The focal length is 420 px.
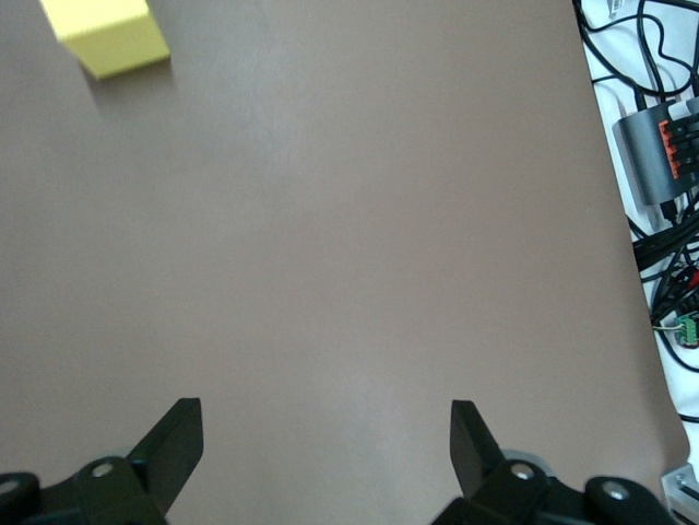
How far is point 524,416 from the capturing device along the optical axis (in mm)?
414

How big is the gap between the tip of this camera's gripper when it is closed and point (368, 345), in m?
0.220

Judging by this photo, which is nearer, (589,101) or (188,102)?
(188,102)

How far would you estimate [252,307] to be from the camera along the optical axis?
0.362m

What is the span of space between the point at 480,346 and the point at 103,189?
1.167 feet

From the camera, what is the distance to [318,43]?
1.195 ft

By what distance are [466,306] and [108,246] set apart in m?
0.315

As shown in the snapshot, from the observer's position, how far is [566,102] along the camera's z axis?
1.348 feet

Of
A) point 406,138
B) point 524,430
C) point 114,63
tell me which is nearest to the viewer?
point 114,63

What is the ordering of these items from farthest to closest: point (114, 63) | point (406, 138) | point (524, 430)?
point (524, 430) → point (406, 138) → point (114, 63)

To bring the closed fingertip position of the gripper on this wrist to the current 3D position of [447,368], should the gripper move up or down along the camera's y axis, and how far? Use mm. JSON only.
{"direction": "down", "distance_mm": 32}

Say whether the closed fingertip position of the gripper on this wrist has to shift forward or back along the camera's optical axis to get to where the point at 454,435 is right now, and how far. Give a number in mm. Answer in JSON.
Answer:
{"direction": "back", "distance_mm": 21}

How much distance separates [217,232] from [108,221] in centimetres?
8.5

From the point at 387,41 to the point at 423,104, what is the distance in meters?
0.064

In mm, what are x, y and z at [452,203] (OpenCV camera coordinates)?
(92, -59, 393)

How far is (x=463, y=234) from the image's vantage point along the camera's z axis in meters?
0.396

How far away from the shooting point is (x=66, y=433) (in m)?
0.338

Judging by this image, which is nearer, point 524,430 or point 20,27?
point 20,27

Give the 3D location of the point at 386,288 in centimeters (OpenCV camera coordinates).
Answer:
(3.0, 1.9, 38.4)

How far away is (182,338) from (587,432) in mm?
403

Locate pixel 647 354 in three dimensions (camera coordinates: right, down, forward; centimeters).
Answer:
(30.7, 9.1, 43.7)

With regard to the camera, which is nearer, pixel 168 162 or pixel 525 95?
pixel 168 162

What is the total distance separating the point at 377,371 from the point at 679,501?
351 millimetres

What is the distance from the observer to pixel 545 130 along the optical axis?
40.8 centimetres

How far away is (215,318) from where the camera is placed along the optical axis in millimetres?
357

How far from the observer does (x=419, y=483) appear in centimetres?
39.7

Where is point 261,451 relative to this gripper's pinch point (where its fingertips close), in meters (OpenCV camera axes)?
(-0.069, 0.098, 0.204)
